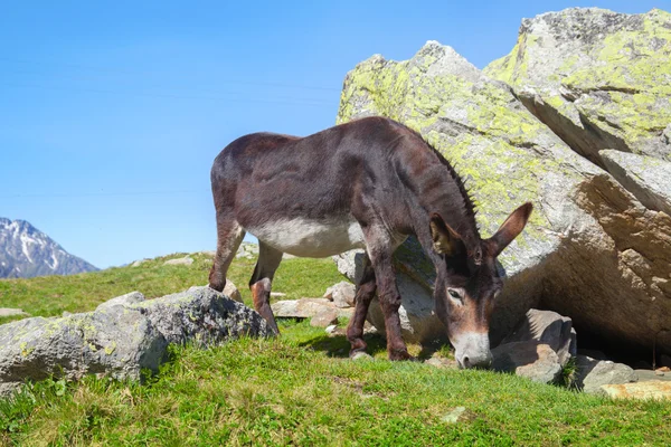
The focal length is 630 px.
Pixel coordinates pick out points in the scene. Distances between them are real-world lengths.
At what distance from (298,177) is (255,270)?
2486 mm

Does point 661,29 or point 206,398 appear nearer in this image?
point 206,398

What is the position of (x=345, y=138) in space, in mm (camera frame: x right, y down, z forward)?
(167, -1501, 11078)

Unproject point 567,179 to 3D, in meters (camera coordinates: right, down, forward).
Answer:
(4.10, -0.78, 11.16)

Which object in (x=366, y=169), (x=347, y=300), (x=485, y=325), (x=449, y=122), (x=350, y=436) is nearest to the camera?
(x=350, y=436)

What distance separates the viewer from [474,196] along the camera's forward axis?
11.9 m

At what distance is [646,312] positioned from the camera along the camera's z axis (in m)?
11.9

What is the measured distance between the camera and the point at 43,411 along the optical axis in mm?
6621

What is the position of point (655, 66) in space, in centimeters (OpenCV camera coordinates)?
(623, -305, 1227)

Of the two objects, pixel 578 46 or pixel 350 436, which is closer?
pixel 350 436

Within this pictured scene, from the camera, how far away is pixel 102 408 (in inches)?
259

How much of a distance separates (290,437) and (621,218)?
285 inches

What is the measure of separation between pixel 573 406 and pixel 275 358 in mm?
3679

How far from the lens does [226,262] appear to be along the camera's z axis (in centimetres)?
1234

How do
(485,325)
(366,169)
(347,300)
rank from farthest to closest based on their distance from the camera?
(347,300) > (366,169) > (485,325)

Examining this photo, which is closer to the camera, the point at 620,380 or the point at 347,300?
the point at 620,380

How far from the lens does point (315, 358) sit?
27.9ft

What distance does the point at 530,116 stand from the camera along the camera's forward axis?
41.3 feet

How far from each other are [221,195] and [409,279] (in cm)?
405

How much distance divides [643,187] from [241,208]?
7.01 metres

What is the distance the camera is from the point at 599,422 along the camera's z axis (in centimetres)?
696

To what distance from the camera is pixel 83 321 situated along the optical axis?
7242mm

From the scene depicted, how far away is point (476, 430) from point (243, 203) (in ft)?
22.5
